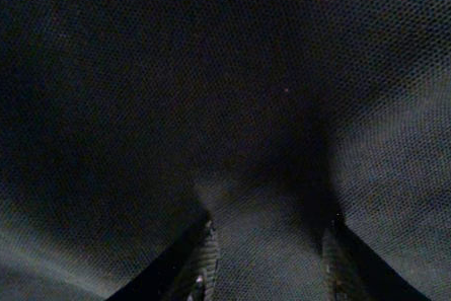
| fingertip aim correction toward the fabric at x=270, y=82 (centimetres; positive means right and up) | +0.1, +4.6 |
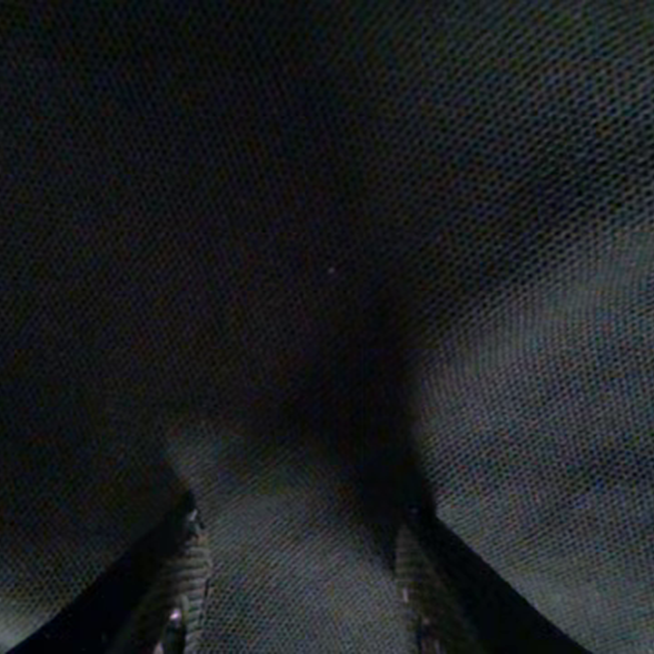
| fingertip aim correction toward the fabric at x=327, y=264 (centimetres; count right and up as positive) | +0.4, +4.6 |
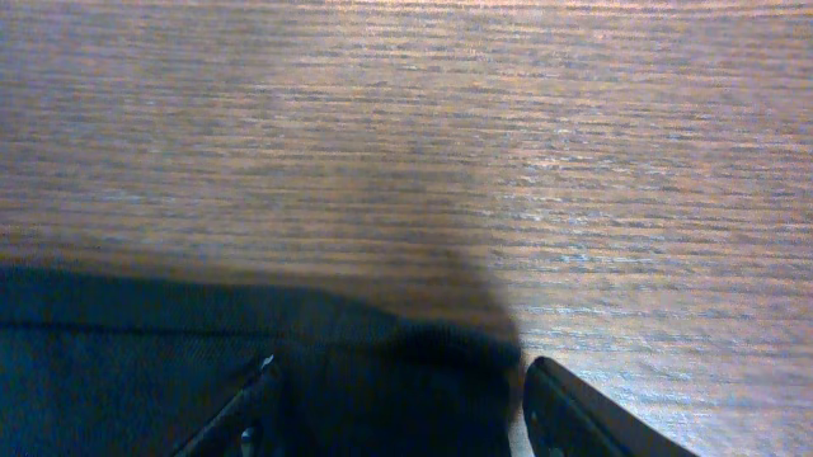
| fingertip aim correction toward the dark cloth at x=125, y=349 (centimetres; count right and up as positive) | -7.0, +0.0 |
